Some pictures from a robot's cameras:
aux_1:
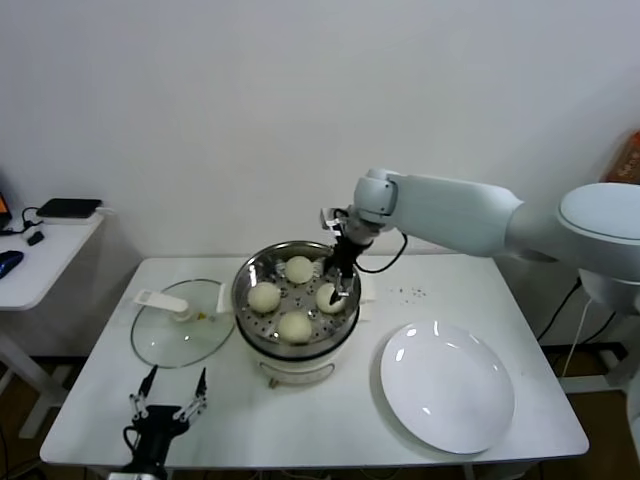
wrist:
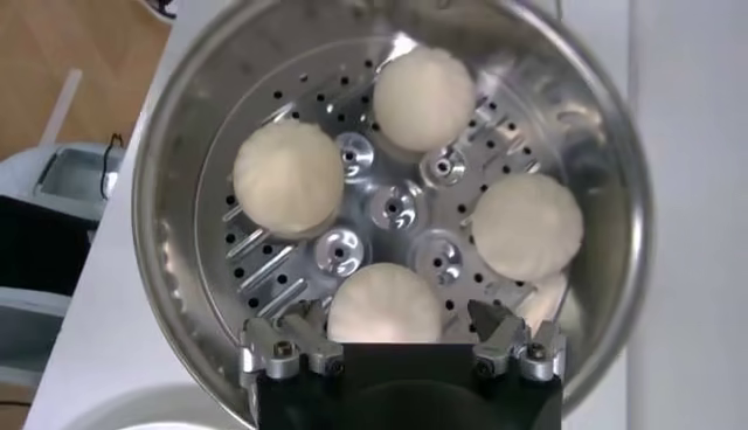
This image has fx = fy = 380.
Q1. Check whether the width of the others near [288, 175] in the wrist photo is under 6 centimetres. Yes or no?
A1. No

